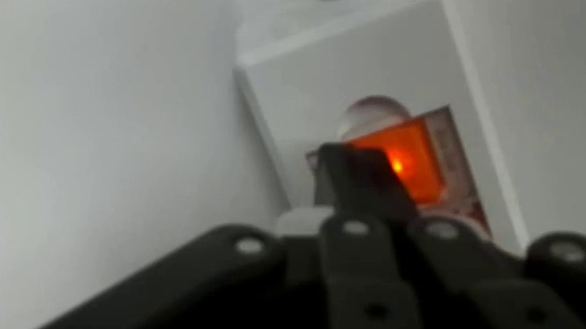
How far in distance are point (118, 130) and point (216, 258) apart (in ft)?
0.334

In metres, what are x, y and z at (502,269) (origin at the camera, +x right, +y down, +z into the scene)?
(0.032, 0.016, 0.124)

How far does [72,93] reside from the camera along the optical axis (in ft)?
0.668

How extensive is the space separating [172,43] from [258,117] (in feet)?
0.105

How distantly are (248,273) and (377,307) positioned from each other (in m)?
0.022

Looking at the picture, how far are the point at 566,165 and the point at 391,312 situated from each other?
0.439ft

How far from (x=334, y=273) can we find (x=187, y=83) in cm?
10.4

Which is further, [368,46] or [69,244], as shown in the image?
[69,244]

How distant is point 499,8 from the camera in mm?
198

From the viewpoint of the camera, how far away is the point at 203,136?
0.211 m

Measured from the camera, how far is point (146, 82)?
0.203 m

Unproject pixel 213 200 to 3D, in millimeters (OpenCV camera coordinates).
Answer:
(-23, 10, 219)

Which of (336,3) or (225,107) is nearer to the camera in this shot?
(336,3)

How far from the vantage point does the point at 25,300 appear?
232 mm

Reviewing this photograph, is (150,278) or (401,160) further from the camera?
(401,160)

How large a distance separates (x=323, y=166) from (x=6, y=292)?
0.122 metres

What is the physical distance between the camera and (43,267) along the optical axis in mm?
227

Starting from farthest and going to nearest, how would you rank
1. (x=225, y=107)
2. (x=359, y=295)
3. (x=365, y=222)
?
(x=225, y=107) → (x=365, y=222) → (x=359, y=295)

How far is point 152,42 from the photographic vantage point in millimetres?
198

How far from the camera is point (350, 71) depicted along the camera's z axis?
180 mm

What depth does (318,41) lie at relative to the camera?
17.7cm

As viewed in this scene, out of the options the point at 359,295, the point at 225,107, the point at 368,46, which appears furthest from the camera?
the point at 225,107

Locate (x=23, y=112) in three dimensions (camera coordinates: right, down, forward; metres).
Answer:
(-0.075, -0.014, 0.206)
